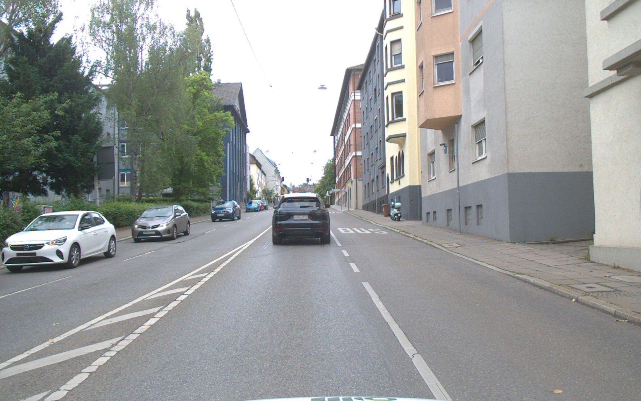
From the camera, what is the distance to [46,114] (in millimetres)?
20323

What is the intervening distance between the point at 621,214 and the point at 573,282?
242 cm

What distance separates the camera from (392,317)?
7.40m

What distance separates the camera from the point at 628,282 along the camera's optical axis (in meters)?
9.39

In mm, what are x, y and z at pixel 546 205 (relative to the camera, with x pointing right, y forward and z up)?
(6951, 16967, -239)

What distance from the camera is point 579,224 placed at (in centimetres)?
1694

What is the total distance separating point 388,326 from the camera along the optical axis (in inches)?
270

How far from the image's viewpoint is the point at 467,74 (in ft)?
69.5

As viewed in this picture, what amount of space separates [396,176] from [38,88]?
938 inches

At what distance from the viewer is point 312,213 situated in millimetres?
17267

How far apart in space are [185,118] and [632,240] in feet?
123

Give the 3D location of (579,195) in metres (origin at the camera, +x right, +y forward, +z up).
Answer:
(7.98, 16.99, 0.06)

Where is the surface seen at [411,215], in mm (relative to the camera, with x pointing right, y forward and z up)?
(5384, 33892, -1066)

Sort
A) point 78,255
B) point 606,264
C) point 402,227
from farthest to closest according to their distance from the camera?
point 402,227 → point 78,255 → point 606,264

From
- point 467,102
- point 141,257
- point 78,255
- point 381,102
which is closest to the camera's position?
point 78,255

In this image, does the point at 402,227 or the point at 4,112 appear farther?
the point at 402,227

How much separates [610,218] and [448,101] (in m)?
11.4

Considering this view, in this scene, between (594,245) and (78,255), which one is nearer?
(594,245)

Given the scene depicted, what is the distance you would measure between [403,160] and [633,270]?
1043 inches

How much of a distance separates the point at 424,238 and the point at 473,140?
13.4 ft

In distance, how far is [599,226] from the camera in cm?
1200

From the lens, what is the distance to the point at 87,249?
14910mm

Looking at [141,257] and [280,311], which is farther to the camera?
[141,257]
